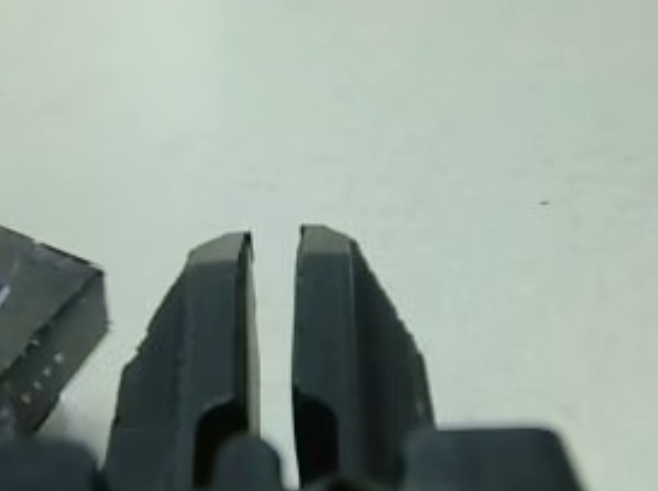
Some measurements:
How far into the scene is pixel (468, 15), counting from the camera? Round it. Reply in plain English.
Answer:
Roughly 38cm.
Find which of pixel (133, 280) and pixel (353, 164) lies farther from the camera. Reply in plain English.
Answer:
Probably pixel (353, 164).
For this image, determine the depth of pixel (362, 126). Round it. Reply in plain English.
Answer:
That's 30cm.
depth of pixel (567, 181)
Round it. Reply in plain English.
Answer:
26cm.
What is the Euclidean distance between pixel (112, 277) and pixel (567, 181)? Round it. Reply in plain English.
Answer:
It comes to 16cm.
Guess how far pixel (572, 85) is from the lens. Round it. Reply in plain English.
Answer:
Close to 31cm.
